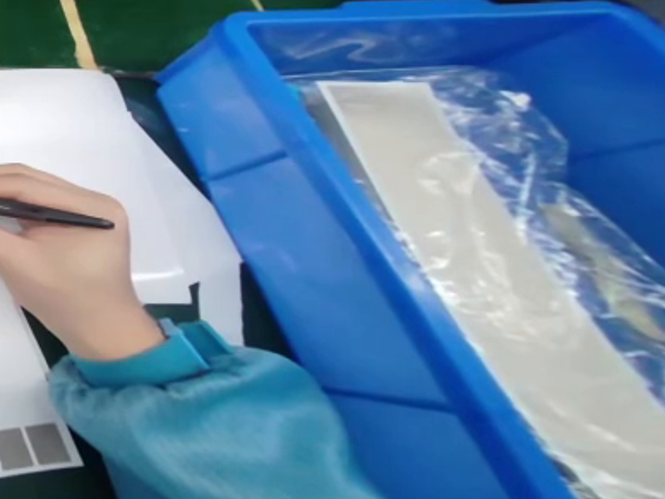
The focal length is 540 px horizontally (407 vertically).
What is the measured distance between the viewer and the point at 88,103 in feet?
1.334

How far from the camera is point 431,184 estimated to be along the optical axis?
515 mm

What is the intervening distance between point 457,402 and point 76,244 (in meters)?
0.152

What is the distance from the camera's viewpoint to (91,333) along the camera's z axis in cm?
30.8

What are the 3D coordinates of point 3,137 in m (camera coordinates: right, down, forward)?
(-0.137, -0.071, 0.366)

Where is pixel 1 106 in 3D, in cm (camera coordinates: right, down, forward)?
(-13.9, -10.0, 36.9)

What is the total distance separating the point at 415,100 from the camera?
547 millimetres

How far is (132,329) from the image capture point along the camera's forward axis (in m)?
0.324

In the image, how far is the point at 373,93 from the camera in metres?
0.526

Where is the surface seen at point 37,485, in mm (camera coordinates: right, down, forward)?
(-106, 168, 328)

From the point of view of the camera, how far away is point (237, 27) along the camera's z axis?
1.241 ft

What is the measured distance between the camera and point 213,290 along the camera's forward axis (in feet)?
1.392

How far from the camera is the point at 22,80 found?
384 millimetres
